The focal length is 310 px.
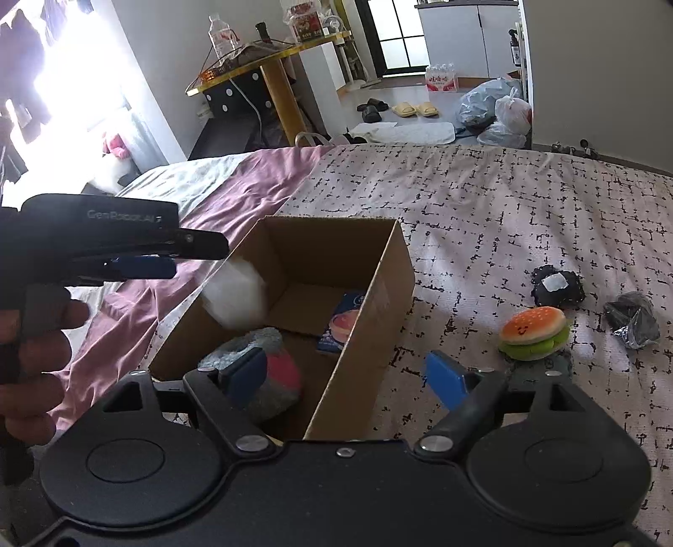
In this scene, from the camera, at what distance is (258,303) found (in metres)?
0.31

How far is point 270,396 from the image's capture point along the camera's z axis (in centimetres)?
20.0

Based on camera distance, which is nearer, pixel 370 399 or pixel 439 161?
pixel 370 399

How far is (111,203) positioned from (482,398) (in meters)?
0.14

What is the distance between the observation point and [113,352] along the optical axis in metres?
0.37

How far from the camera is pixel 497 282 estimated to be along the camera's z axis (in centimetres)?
29.1

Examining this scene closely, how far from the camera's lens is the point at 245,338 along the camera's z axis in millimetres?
233

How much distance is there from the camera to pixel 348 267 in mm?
306

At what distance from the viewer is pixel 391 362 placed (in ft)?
0.87

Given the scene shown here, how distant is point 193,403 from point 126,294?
21.80 inches

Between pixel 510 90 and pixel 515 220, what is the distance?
1262 millimetres

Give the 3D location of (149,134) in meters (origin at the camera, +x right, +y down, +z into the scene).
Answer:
(-1.239, -0.903, 1.542)

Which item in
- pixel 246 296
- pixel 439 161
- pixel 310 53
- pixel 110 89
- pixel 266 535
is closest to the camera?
pixel 266 535

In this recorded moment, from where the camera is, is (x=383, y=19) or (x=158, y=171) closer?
(x=158, y=171)

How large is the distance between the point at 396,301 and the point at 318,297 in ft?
0.36

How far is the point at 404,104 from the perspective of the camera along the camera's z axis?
186.9 centimetres

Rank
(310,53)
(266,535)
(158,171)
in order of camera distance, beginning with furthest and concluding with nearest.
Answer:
(310,53)
(158,171)
(266,535)

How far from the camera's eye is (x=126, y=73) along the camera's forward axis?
3.412ft

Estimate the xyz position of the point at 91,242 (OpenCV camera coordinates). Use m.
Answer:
(-0.098, -0.014, 0.090)

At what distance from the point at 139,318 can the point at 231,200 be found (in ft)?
1.01

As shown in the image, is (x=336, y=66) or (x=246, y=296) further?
(x=336, y=66)

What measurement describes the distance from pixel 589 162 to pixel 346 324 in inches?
18.56

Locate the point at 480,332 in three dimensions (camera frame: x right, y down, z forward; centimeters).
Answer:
(11.9, 4.8, 25.7)
